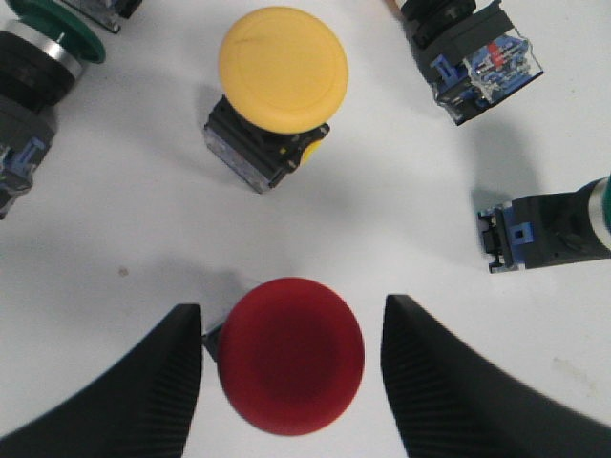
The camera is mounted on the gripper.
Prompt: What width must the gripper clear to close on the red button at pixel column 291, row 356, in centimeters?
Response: About 3.9 centimeters.

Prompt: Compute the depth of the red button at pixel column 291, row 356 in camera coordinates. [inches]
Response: About 4.8 inches.

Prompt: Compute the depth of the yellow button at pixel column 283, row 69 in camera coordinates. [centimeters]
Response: About 13.7 centimeters.

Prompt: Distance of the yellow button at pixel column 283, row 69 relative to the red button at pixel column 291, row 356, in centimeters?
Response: About 8.1 centimeters.

